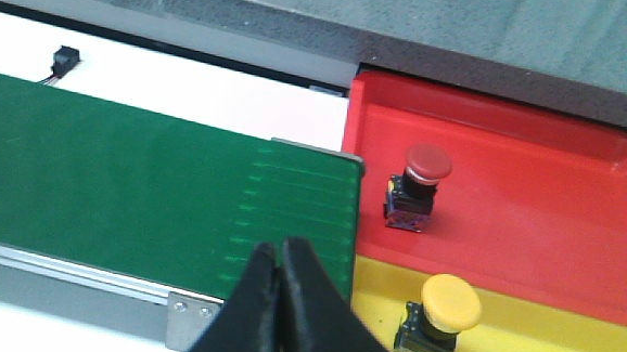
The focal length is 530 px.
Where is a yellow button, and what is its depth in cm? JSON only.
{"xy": [449, 300], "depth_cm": 33.9}
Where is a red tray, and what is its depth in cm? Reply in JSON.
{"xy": [529, 222], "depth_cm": 50.3}
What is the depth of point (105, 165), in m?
0.383
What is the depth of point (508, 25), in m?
0.597
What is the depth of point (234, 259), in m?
0.343
